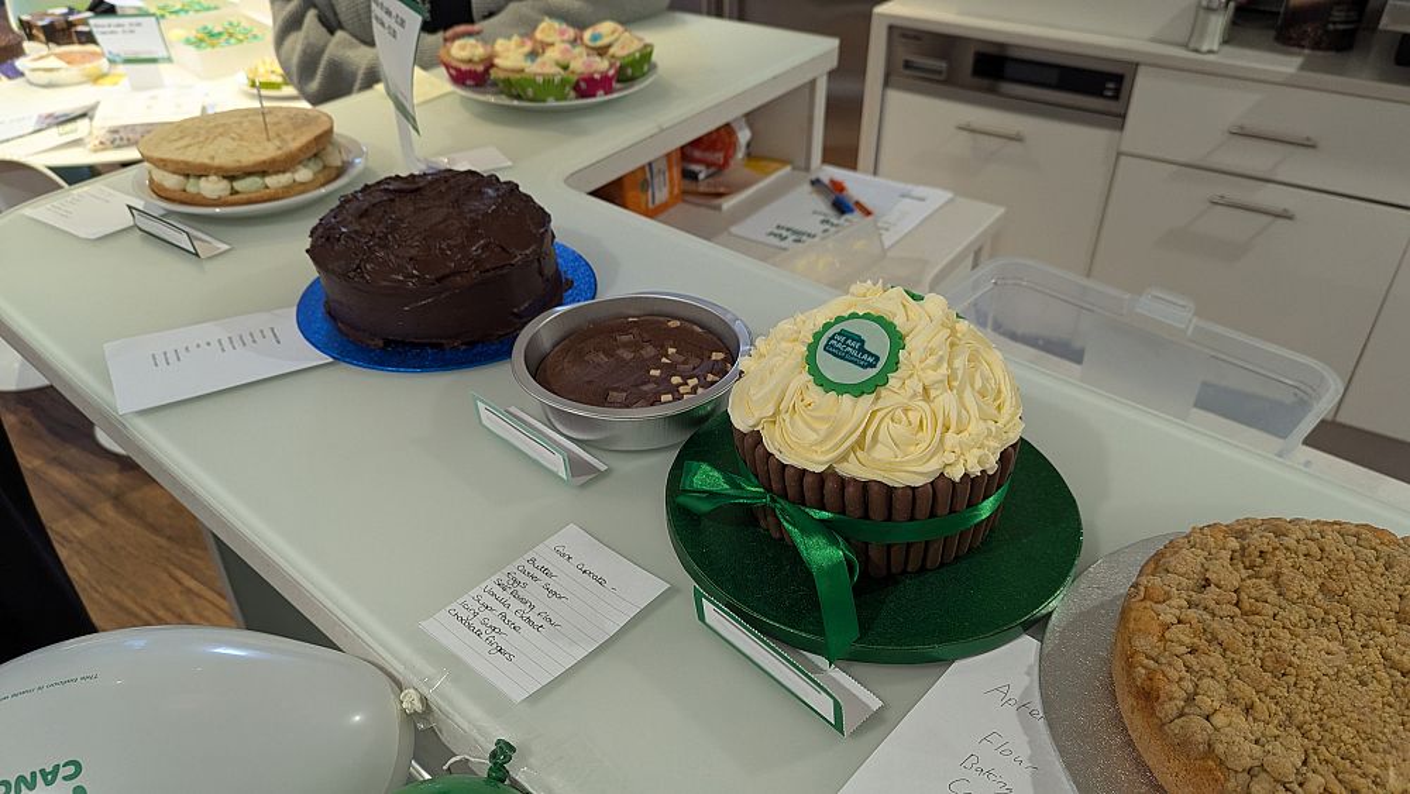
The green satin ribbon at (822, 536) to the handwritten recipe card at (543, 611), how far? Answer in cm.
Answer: 21 centimetres.
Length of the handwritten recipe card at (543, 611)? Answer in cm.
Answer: 14 centimetres.
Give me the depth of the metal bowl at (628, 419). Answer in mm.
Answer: 1012 millimetres.
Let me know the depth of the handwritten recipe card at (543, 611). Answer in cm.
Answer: 91 centimetres.
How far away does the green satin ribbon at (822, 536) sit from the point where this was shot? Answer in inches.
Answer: 34 inches.
